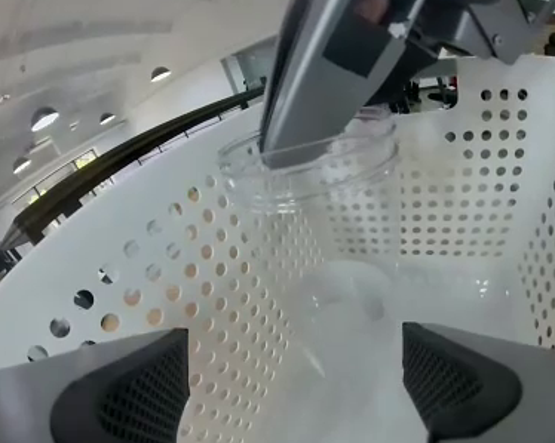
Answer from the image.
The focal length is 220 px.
Find the depth of the surface at (128, 71). [m] Answer: In camera coordinates, the surface at (128, 71) has a depth of 4.84 metres.
What's the camera depth reading for the surface at (196, 88) in m? Answer: By my estimate, the surface at (196, 88) is 5.27 metres from the camera.
How much distance separates the camera from the surface at (110, 248) in m? Answer: The surface at (110, 248) sits 0.10 metres from the camera.
Report the point-to-point distance between the surface at (227, 55) and the surface at (236, 67). [m] Answer: The estimated distance from the surface at (236, 67) to the surface at (227, 55) is 0.42 metres.
I'm trying to figure out if the surface at (227, 55) or the surface at (112, 162) is closer to the camera. Which? Answer: For the surface at (227, 55) versus the surface at (112, 162), closer to the camera is the surface at (112, 162).
Straight-line distance, the surface at (98, 180) to the surface at (112, 162) in m? Answer: The surface at (112, 162) lies at a distance from the surface at (98, 180) of about 0.08 metres.
Which one is more in the foreground, the surface at (98, 180) or the surface at (236, 67)? Answer: Out of the surface at (98, 180) and the surface at (236, 67), closest to the camera is the surface at (98, 180).
